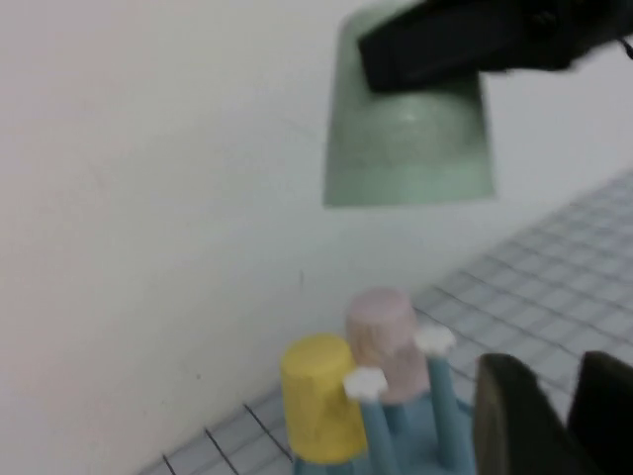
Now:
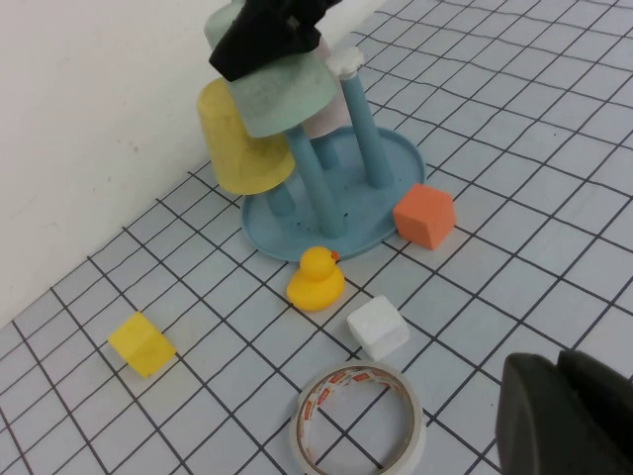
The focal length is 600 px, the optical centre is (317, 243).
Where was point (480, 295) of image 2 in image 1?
out of view
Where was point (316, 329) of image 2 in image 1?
out of view
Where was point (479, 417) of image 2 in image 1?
out of view
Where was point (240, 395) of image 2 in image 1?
out of view
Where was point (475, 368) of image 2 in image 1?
out of view
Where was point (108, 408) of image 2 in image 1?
out of view
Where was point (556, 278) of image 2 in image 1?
out of view
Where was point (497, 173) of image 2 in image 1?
out of view
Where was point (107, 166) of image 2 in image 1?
[167, 390]
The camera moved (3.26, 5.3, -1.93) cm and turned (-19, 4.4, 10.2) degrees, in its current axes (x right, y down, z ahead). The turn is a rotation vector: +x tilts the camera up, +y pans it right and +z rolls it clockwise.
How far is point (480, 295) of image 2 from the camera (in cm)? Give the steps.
Match in image 1: out of view, so can't triangulate
Depth by eye ~ 46.5 cm
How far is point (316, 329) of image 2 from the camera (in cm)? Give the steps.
Match in image 1: out of view, so can't triangulate
Depth by eye ~ 49.1 cm
